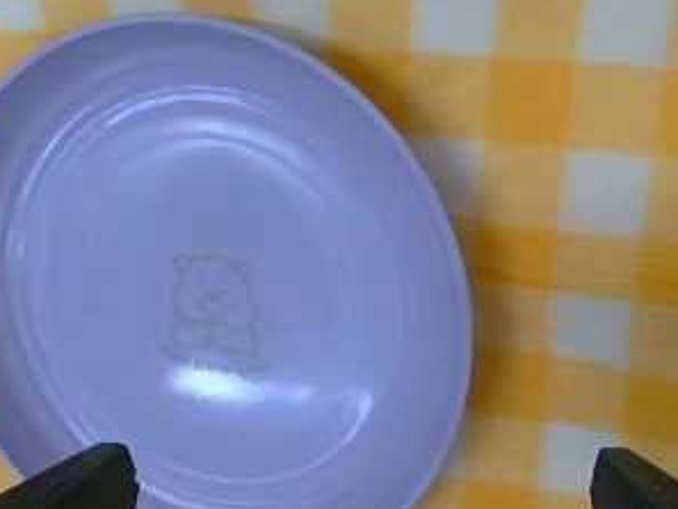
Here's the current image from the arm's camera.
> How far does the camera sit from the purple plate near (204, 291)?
About 32.6 cm.
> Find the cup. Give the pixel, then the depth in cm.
The camera can't see the cup from here.
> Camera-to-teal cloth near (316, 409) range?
I can't see the teal cloth here.
